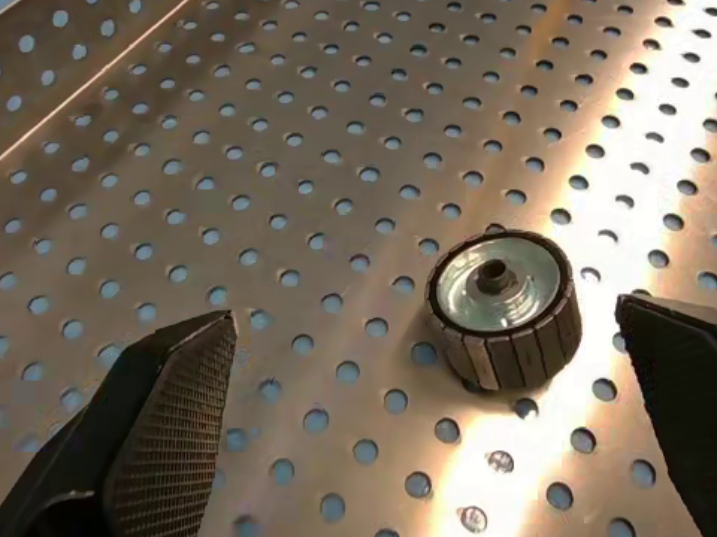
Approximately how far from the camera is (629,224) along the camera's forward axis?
0.185 metres

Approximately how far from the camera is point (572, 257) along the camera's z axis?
18.0 centimetres

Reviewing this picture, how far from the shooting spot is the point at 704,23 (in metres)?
0.229

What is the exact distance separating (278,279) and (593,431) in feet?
0.326

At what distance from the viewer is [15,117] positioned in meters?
0.216

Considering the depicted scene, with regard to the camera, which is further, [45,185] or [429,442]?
[45,185]

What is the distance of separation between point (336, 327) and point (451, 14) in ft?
0.481

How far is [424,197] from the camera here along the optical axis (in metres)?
0.195

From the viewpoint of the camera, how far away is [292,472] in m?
0.155

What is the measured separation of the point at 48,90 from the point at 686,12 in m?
0.256

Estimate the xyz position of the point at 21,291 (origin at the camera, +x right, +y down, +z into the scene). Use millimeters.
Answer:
(-106, 7, 186)

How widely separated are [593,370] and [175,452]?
0.122 metres

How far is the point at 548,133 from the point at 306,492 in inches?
5.69

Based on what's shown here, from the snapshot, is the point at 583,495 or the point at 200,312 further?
the point at 200,312

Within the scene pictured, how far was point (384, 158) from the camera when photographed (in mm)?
204

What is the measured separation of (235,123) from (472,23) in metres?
0.105

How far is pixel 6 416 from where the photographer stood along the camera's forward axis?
0.546 ft

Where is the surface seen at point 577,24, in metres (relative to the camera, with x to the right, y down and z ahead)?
(0.090, -0.100, 0.234)

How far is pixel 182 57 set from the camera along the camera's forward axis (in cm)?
23.6

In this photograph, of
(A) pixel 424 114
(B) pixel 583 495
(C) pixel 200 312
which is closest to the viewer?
(B) pixel 583 495

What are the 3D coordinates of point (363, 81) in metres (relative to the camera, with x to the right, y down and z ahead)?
(0.002, -0.072, 0.223)

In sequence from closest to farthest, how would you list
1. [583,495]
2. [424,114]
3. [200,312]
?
[583,495], [200,312], [424,114]
